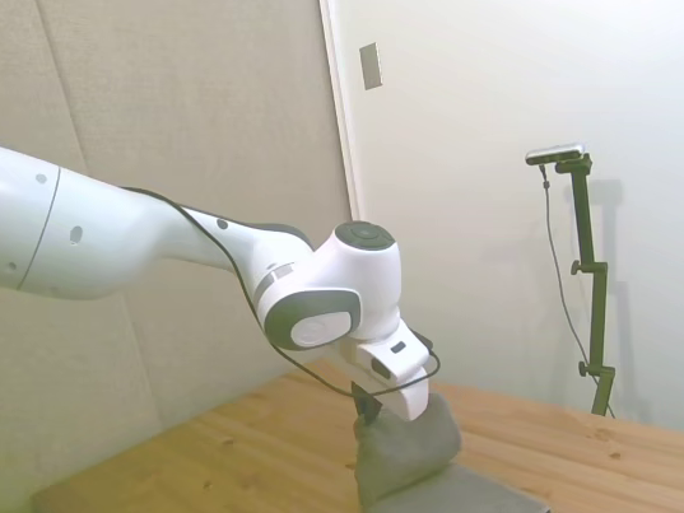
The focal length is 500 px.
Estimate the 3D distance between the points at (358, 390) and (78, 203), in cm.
45.4
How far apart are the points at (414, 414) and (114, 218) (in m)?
0.419
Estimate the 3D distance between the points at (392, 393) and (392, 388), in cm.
0.7
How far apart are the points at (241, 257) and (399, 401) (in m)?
0.274
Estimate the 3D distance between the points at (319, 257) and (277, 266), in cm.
5.3
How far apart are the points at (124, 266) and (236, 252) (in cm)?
18.0
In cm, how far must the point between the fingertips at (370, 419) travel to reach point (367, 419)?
2.0
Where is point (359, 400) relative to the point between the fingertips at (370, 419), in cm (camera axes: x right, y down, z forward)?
-1.4, -3.7, -3.2
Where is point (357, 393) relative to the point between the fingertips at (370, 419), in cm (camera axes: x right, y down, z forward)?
-1.7, -4.7, -3.6
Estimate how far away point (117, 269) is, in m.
0.424
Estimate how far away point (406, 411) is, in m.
0.659
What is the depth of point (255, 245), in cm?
60.7
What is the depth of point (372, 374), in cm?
68.6
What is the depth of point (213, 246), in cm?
57.8
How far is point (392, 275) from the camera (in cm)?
58.2
